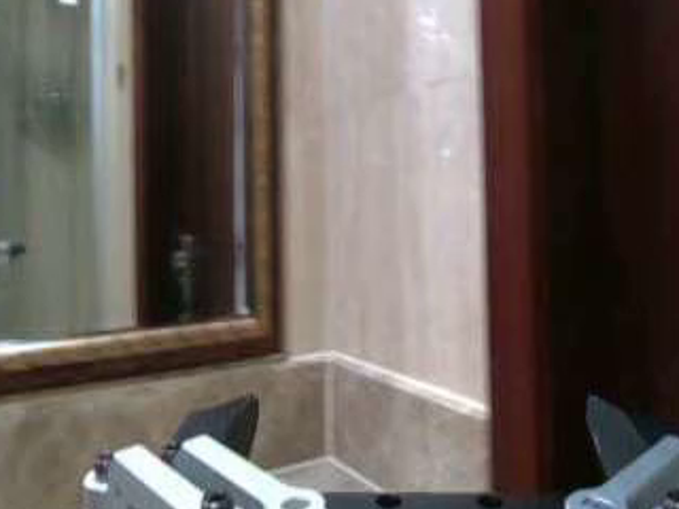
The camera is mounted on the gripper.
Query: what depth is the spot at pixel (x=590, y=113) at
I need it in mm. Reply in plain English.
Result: The spot at pixel (x=590, y=113) is at a depth of 618 mm.
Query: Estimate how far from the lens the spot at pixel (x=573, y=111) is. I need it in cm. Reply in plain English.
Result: The spot at pixel (x=573, y=111) lies at roughly 60.7 cm from the camera.
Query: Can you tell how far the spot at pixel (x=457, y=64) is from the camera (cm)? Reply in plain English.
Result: The z-distance from the camera to the spot at pixel (x=457, y=64) is 73.0 cm.
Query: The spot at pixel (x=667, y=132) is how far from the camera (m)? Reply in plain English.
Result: The depth of the spot at pixel (x=667, y=132) is 0.610 m.
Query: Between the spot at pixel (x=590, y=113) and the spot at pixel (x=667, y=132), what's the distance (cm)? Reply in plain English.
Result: Straight-line distance, the spot at pixel (x=590, y=113) to the spot at pixel (x=667, y=132): 7.1 cm.
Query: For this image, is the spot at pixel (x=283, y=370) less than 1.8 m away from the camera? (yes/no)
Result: yes
